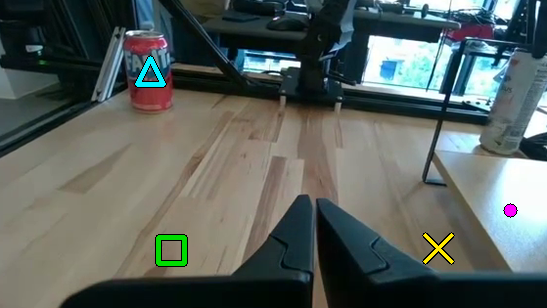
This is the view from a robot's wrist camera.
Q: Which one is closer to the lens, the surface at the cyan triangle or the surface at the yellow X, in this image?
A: Going with the surface at the yellow X.
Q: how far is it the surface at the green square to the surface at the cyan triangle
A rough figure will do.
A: The distance is about 315 millimetres.
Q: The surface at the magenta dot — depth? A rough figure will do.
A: I'd say 289 millimetres.
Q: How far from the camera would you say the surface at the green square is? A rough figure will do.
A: I'd estimate 284 millimetres.
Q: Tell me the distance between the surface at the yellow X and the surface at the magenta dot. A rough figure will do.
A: Estimated: 76 millimetres.
